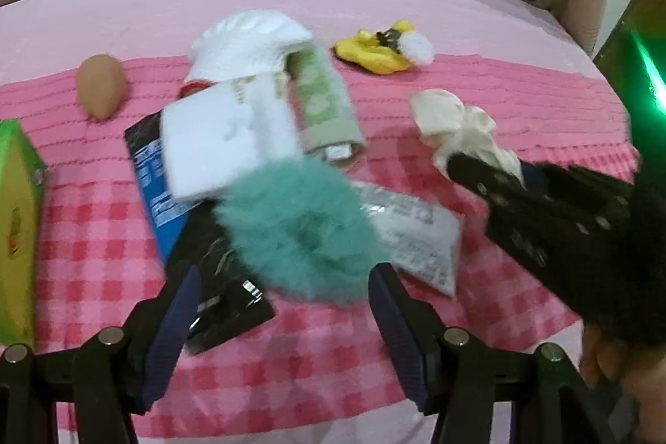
<question>Suppose the dark packet near (190, 234) is to be moved into the teal fluffy scrunchie's column of the photo. Is the needed shift toward the right?</question>
<answer>yes</answer>
<question>If you covered the right half of this photo with your hand, would most of the dark packet near (190, 234) still be visible?</question>
<answer>yes</answer>
<question>Sharing only one half of the picture, left or right, which half would mostly show the white cloth near (450, 127)?</question>
<answer>right</answer>
